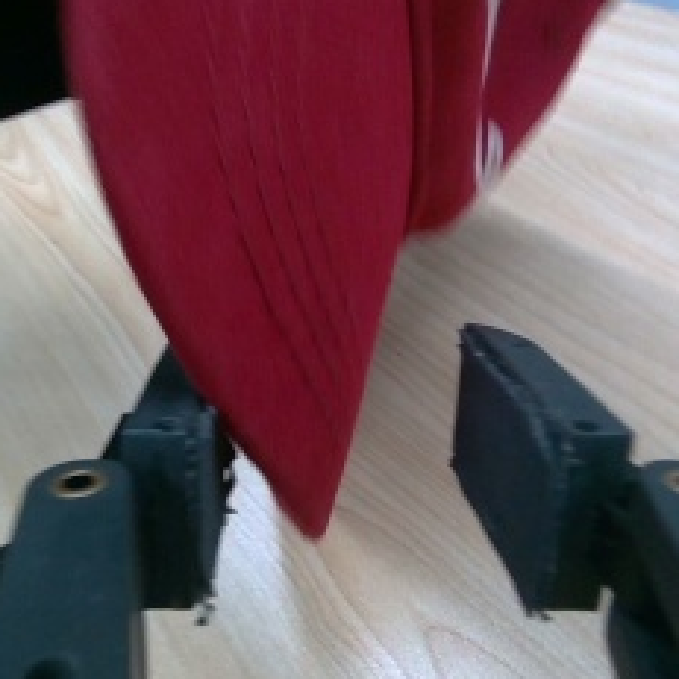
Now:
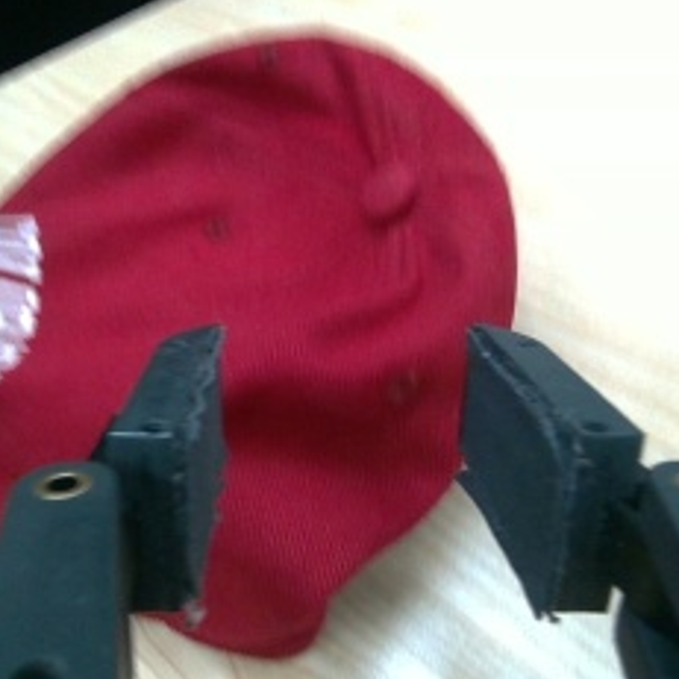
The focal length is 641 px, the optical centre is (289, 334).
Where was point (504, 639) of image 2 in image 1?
hidden
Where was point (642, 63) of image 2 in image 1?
out of view
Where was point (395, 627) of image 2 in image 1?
[419, 493]
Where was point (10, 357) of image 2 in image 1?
moved
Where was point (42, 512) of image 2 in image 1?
on the gripper
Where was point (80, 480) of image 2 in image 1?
on the gripper
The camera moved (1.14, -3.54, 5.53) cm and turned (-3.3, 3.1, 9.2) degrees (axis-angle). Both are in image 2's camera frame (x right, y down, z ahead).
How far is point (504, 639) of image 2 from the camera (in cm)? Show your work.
Match in image 1: hidden, so can't triangulate
Depth by eye ≈ 14.0 cm
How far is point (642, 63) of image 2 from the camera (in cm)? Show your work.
Match in image 1: out of view, so can't triangulate
Depth by eye ≈ 29.2 cm
